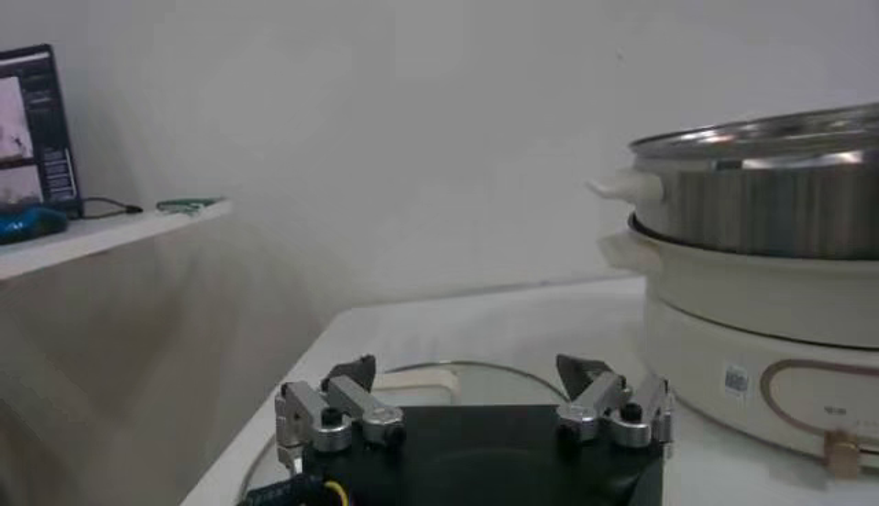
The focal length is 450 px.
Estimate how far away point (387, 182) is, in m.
0.714
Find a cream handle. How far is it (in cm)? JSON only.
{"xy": [633, 187], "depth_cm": 35.7}
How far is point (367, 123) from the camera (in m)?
0.694
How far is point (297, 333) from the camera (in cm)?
80.1
